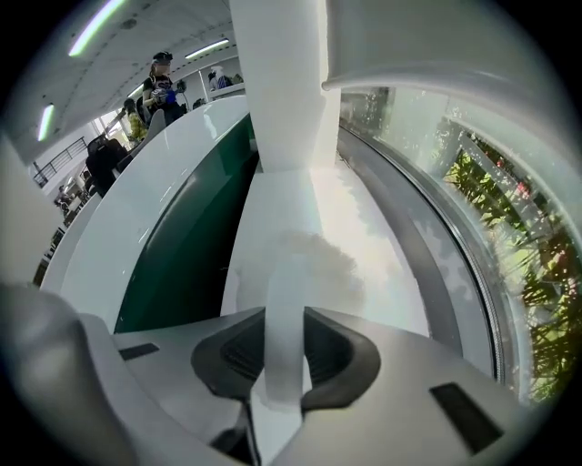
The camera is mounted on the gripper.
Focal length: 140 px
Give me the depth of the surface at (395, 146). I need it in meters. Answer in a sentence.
The z-distance from the camera to the surface at (395, 146) is 0.286 m.

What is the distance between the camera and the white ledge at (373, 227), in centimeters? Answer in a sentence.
The camera sees the white ledge at (373, 227) at a depth of 20.3 cm.

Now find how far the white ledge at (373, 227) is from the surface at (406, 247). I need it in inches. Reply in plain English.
Straight-line distance, the surface at (406, 247) to the white ledge at (373, 227): 2.3 in.

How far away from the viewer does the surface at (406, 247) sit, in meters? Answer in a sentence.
Along the camera's viewing axis, the surface at (406, 247) is 0.163 m out.

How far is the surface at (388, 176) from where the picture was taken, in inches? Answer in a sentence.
Looking through the camera, the surface at (388, 176) is about 8.3 in away.

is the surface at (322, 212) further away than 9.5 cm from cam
yes

